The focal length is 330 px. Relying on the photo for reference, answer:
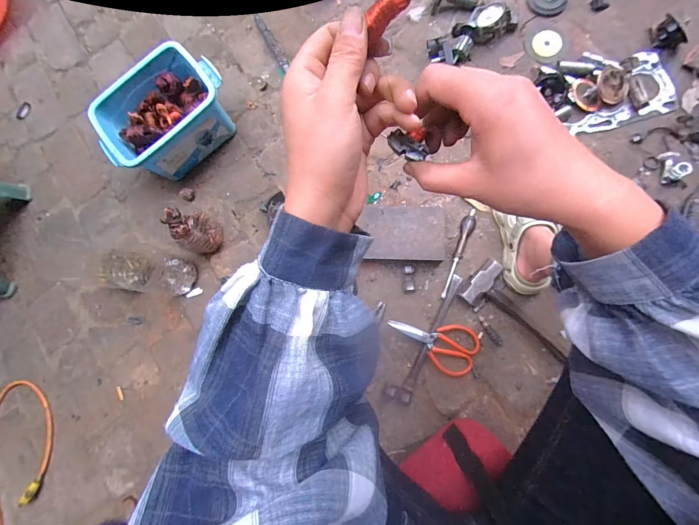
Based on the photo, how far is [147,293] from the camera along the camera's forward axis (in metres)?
0.788

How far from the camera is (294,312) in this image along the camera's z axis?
203 millimetres

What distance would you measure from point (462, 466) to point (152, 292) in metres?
0.747

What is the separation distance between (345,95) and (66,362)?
1010 mm

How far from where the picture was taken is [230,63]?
0.887 meters

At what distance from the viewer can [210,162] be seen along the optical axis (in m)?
0.886

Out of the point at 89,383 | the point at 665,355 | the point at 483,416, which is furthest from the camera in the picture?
the point at 89,383

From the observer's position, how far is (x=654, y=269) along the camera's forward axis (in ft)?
0.628

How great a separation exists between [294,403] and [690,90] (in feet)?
3.359

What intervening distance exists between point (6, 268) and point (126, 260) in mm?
387

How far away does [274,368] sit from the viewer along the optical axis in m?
0.194

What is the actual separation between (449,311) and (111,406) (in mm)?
840

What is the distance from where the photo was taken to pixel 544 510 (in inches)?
13.93

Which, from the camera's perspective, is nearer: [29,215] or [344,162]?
[344,162]

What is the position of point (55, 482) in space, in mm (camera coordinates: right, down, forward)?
(-691, 516, 774)

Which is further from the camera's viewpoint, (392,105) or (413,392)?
(413,392)

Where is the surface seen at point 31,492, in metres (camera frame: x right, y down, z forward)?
(-0.725, 0.526, 0.752)

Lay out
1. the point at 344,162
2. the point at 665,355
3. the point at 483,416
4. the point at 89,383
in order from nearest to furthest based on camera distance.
the point at 344,162, the point at 665,355, the point at 483,416, the point at 89,383

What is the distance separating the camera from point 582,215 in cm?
19.6

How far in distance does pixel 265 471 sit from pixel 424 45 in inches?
36.53

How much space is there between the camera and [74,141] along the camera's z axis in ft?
2.917

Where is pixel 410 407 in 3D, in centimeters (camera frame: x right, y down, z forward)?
(13.4, 31.9, 72.4)
